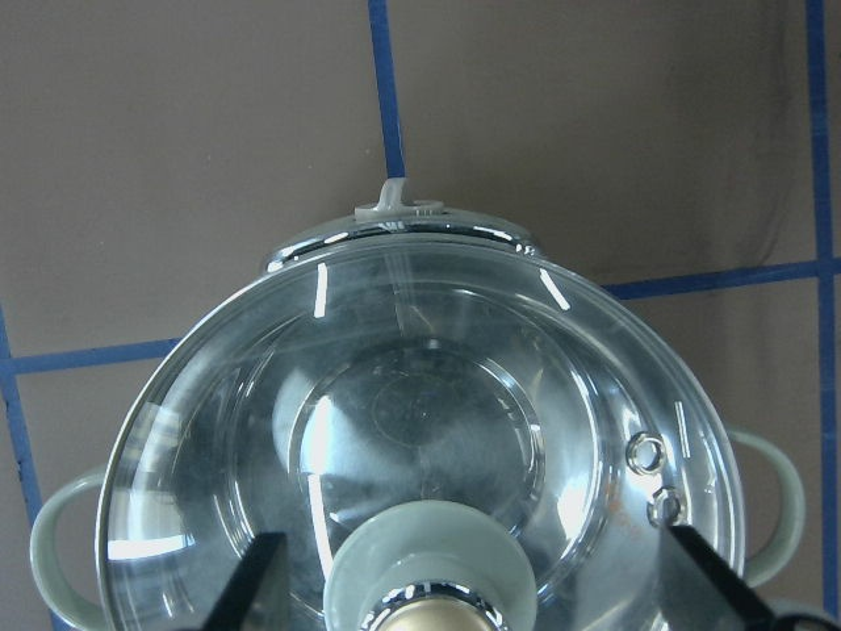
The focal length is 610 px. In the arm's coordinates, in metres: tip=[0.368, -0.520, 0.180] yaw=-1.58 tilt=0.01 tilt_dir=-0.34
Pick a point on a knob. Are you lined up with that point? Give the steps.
Knob: at (434, 609)
Going straight down, the gripper lands at: (450, 423)
Gap right in the image ≈ -0.010 m
Gap up in the image ≈ -0.023 m
Image right, in the arm's axes = (cos(yaw), sin(yaw)) = (cos(-1.58), sin(-1.58)) = (-0.009, -1.000)
Image up, in the arm's axes = (-sin(yaw), cos(yaw)) = (1.000, -0.009)
Move = gap right × image right + gap up × image up = -0.010 × (-0.009, -1.000) + (-0.023) × (1.000, -0.009) = (-0.023, 0.010) m
New position = tip + move = (0.368, -0.520) + (-0.023, 0.010) = (0.345, -0.510) m
Distance to move = √((-0.023)² + 0.010²) = 0.025 m
Lined up (within 0.02 m)? 0.025 ≥ 0.02, so no
